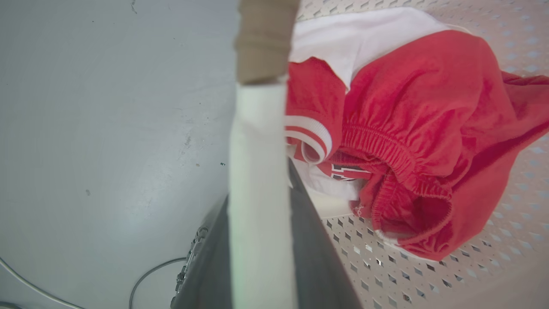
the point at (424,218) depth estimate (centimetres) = 22
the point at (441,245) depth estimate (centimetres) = 21
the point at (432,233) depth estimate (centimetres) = 21
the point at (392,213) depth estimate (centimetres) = 23
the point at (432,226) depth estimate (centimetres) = 21
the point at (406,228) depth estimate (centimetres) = 23
